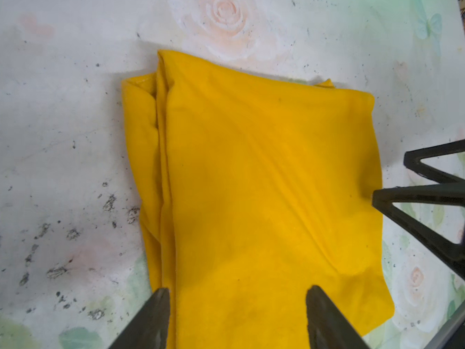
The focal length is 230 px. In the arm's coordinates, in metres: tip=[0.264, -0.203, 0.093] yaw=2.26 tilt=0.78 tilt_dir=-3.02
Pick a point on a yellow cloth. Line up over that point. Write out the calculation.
Yellow cloth: pixel (255, 157)
Where the gripper would land: (193, 272)
Gap right in the image ≈ 0.050 m
Gap up in the image ≈ 0.074 m
Image right, in the arm's axes = (cos(yaw), sin(yaw)) = (cos(2.26), sin(2.26)) = (-0.636, 0.772)
Image up, in the arm's axes = (-sin(yaw), cos(yaw)) = (-0.772, -0.636)
Move = gap right * image right + gap up * image up = 0.050 * (-0.636, 0.772) + 0.074 * (-0.772, -0.636) = (-0.089, -0.008) m
Target = tip + move = (0.264, -0.203) + (-0.089, -0.008) = (0.175, -0.211) m
Length of the move = sqrt((-0.089)^2 + (-0.008)^2) = 0.089 m
Lined up to begin with (within 0.02 m)? 0.089 >= 0.02, so no
